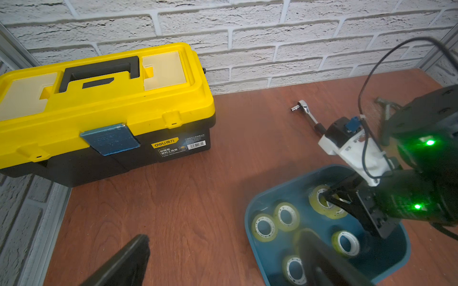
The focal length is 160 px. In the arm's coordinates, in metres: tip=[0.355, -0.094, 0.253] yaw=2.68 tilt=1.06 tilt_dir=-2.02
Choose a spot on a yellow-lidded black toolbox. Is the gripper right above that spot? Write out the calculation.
Yellow-lidded black toolbox: pixel (101, 116)
Going straight down, the gripper lands at: (227, 254)
Offset right in the picture ≈ -0.189 m
Offset up in the picture ≈ 0.158 m
Picture right, in the arm's axes = (cos(yaw), sin(yaw)) = (cos(2.68), sin(2.68)) = (-0.895, 0.445)
Picture up, in the arm's axes = (-sin(yaw), cos(yaw)) = (-0.445, -0.895)
Move = offset right × picture right + offset up × picture up = -0.189 × (-0.895, 0.445) + 0.158 × (-0.445, -0.895) = (0.099, -0.226) m
New position = tip + move = (0.355, -0.094) + (0.099, -0.226) = (0.454, -0.320) m
Distance to move = √(0.099² + (-0.226)²) = 0.247 m
Lined up (within 0.02 m)? 0.247 ≥ 0.02, so no
